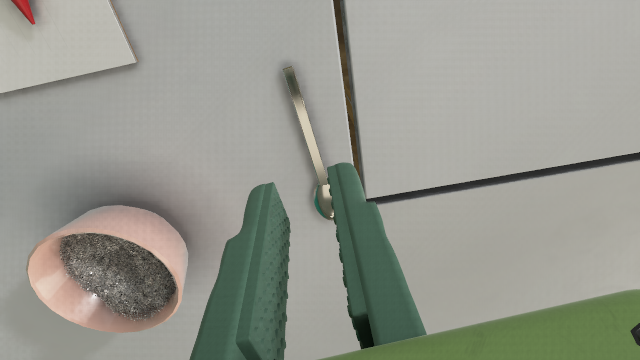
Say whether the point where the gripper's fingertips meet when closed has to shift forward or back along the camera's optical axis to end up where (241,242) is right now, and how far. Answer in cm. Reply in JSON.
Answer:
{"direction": "back", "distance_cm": 4.9}

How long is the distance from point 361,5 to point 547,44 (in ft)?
0.427

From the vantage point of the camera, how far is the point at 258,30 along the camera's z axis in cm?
20.1

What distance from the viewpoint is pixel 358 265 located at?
7.6 cm

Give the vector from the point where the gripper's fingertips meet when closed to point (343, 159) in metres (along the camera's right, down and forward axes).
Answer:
(0.024, -0.016, 0.101)

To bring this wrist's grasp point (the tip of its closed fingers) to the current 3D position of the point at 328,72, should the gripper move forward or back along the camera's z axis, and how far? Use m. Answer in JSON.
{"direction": "forward", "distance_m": 0.069}

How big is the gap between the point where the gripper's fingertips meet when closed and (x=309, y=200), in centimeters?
11.8

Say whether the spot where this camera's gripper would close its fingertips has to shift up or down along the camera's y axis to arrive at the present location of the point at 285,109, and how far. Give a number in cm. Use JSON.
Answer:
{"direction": "up", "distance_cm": 5.0}

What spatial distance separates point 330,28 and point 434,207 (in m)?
0.167

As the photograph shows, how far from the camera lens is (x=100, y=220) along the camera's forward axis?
0.208 m

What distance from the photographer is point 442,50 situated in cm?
21.3

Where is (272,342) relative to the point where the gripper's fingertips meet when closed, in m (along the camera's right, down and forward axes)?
(-0.006, 0.041, -0.067)

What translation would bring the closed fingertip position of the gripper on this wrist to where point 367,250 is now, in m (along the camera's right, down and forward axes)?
(0.018, 0.018, -0.067)

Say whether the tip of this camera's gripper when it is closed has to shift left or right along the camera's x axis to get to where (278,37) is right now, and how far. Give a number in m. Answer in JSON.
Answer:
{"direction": "left", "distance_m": 0.021}

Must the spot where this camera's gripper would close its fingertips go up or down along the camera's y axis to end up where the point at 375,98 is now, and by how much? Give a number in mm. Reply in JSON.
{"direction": "up", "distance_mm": 57}

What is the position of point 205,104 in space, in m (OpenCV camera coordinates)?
(-0.079, -0.052, 0.221)

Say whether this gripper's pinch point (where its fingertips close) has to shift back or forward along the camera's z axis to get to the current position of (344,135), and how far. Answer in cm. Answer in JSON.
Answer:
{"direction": "forward", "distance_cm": 9.2}

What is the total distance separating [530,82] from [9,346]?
1.748ft

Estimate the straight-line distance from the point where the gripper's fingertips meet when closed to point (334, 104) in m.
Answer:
0.097

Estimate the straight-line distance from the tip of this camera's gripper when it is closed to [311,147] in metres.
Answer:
0.093
